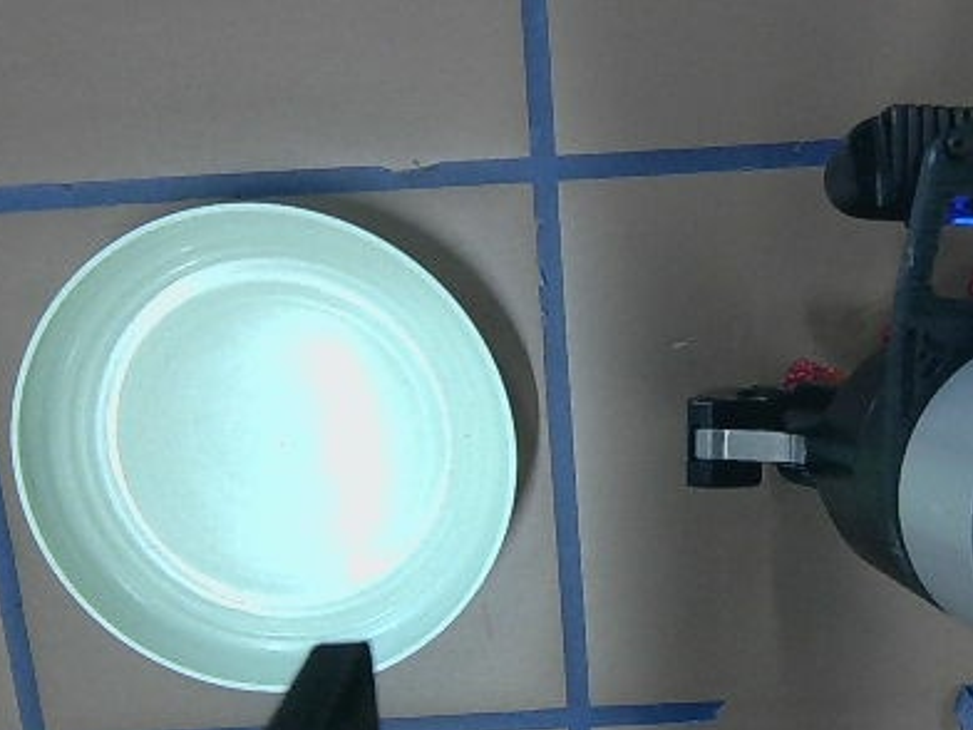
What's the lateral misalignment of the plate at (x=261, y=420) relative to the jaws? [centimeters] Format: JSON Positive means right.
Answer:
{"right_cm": -17.2}
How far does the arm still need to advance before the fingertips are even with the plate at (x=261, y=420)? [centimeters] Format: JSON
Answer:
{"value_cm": 31.1}
